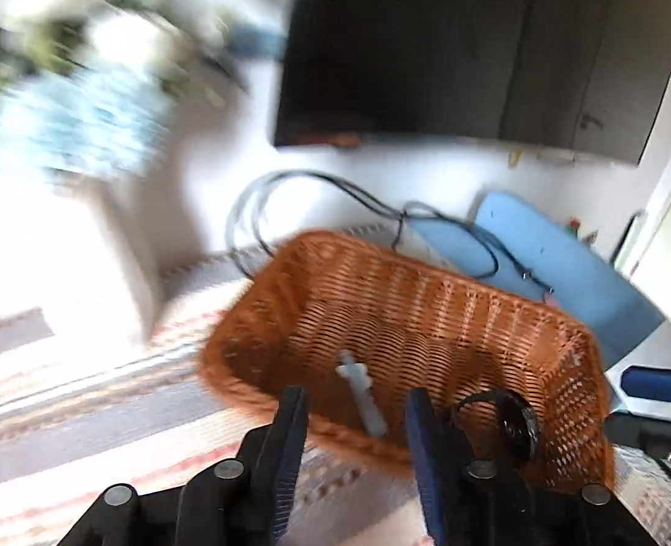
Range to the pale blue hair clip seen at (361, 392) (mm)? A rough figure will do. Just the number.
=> 269
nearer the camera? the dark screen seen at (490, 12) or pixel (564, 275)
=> dark screen seen at (490, 12)
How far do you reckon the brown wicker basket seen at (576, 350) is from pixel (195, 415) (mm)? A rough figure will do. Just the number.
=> 327
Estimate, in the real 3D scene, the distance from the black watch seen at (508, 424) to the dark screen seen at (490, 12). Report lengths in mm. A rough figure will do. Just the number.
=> 337
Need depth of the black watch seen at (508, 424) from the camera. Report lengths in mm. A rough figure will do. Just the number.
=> 237
